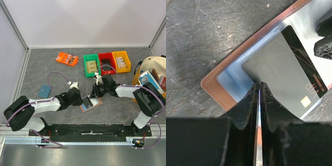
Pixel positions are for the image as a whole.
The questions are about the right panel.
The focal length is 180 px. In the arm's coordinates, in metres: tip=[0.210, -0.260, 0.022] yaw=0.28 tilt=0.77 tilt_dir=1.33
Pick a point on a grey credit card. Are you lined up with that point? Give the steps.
Grey credit card: pixel (286, 73)
Going straight down, the gripper lands at: (252, 83)
Offset right in the image: about 0.028 m
Offset up in the image: about 0.010 m
Image right, in the arm's axes = (cos(yaw), sin(yaw)) = (cos(0.28), sin(0.28)) = (0.961, 0.276)
Image up, in the arm's axes = (-sin(yaw), cos(yaw)) = (-0.276, 0.961)
Move = offset right * image right + offset up * image up = 0.028 * (0.961, 0.276) + 0.010 * (-0.276, 0.961) = (0.024, 0.017) m
Goal = tip + move = (0.210, -0.260) + (0.024, 0.017) = (0.234, -0.243) m
Length of the move = sqrt(0.024^2 + 0.017^2) = 0.029 m
Lined up (within 0.02 m)? 0.029 >= 0.02, so no
